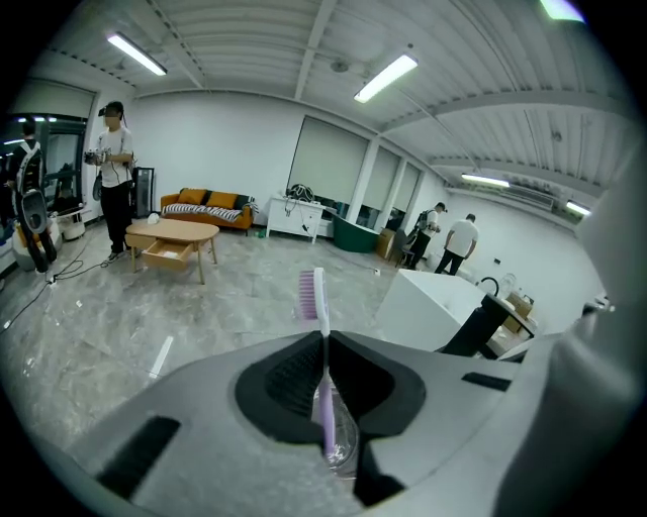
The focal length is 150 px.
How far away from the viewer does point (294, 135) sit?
8.207 feet

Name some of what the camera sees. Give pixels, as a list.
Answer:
- clear cup (346, 444)

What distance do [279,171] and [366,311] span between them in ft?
9.539

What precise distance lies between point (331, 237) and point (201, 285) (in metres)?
2.930

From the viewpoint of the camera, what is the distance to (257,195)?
281.4 centimetres

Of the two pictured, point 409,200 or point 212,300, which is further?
point 409,200

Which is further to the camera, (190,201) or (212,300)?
(190,201)

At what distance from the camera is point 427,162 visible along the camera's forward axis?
3.129 metres

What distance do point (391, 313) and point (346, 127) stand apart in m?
3.563

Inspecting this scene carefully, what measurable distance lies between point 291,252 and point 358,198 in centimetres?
215.4

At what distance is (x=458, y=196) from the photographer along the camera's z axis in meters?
3.650

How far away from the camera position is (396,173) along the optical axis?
11.288 feet

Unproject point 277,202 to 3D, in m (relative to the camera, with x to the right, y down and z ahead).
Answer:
(-0.794, -0.966, 2.542)

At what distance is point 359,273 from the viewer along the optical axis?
239.5 centimetres

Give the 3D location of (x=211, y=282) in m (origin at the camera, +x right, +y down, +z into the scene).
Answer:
(-1.064, 0.241, 1.271)

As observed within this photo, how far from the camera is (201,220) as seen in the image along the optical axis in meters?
2.118

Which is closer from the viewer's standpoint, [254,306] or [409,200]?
[254,306]

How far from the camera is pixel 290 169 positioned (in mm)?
2787
